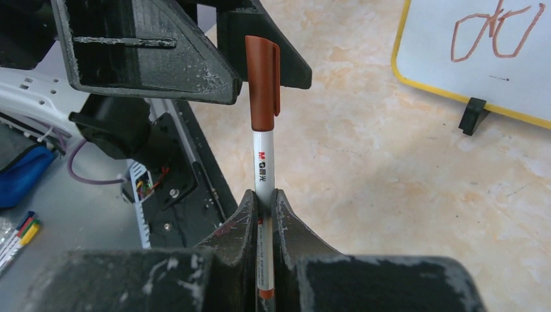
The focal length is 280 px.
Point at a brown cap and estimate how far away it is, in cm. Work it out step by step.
Pixel: (262, 50)
Edges: (261, 38), (268, 130)
Span in pixels = √((268 - 261)² + (130 - 38)²) = 92 px
Real span ≈ 4.0 cm
Depth = focal length × real span / span in pixels = 280 × 4.0 / 92 = 12.2 cm
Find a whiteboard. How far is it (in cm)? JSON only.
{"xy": [473, 43], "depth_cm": 25.2}
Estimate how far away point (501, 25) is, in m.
0.23
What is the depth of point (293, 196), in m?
0.34
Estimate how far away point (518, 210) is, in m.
0.24
